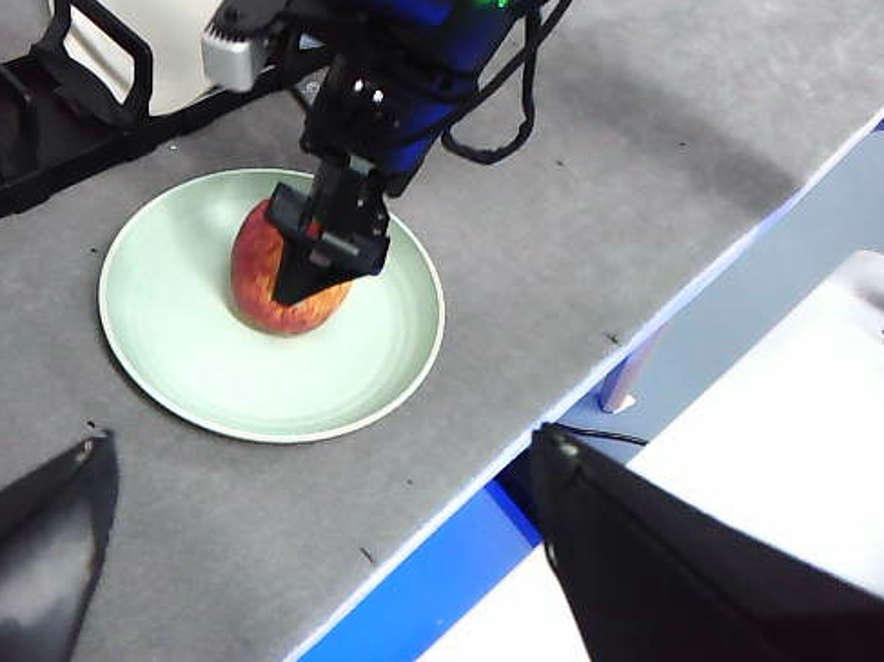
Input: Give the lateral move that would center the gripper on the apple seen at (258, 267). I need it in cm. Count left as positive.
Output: +3.6
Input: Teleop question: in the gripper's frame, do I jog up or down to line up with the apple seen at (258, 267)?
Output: down
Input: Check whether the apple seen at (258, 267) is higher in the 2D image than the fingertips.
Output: yes
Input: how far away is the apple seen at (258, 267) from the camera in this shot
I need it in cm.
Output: 44.2
